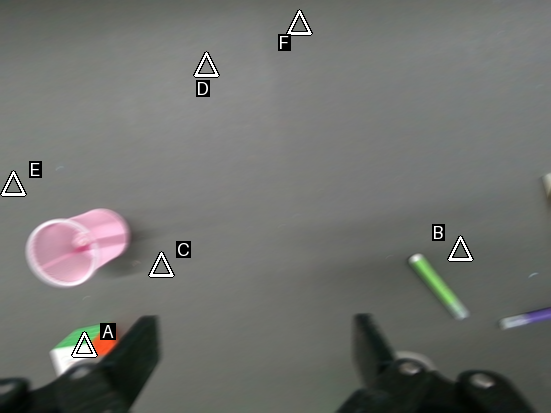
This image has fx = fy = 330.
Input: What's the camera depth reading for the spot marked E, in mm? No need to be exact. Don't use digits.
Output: five hundred four millimetres
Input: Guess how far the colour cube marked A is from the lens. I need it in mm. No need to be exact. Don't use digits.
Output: four hundred eighty-four millimetres
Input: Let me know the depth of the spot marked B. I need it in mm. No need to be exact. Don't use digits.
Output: five hundred fifteen millimetres
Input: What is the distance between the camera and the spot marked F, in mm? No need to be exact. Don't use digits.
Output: four hundred fifty-nine millimetres
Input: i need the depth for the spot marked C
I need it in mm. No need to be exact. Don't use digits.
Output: five hundred twenty-six millimetres
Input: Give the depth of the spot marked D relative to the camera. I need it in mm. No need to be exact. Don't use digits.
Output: four hundred seventy millimetres
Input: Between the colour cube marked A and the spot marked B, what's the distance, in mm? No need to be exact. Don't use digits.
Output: five hundred eighty-three millimetres
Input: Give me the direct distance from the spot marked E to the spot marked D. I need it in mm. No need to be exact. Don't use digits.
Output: three hundred forty-six millimetres
